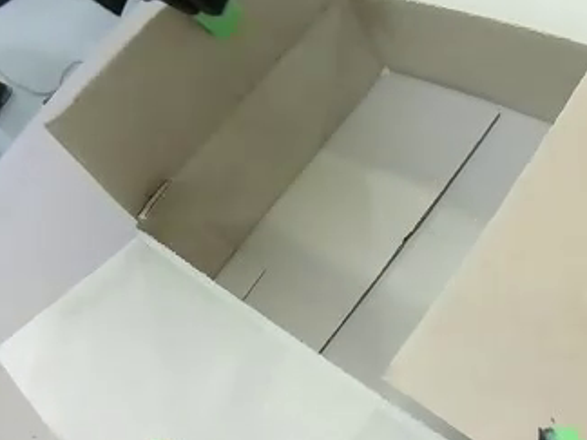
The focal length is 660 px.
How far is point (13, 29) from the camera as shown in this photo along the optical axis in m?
3.024

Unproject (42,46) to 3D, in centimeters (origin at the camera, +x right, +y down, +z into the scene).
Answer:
(-113.5, -79.4, 275.6)

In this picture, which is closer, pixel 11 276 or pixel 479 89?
pixel 479 89

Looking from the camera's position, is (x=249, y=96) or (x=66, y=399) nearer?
(x=66, y=399)

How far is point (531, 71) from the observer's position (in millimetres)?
437

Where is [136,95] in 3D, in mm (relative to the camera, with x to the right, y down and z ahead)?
(-100, -80, 404)

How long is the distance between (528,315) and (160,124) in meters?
0.270

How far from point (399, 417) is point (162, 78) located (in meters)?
0.257

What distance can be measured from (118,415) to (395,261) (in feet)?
0.721

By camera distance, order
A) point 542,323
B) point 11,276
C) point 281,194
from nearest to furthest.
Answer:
point 542,323 < point 281,194 < point 11,276

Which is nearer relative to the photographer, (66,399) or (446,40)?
(66,399)

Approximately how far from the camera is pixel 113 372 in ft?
1.175

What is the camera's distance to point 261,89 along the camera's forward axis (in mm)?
479

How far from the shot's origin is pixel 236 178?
494mm

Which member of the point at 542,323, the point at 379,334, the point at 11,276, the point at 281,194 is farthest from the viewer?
the point at 11,276

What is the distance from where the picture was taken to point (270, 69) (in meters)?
0.476

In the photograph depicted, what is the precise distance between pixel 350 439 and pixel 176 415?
3.69 inches

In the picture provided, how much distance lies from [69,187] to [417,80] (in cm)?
37.7

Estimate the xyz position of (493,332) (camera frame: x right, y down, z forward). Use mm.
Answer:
(85, 47, 267)

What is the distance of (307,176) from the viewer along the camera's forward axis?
0.534 meters

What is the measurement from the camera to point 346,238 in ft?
1.591

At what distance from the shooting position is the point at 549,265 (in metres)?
0.273

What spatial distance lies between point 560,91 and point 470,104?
0.301 ft
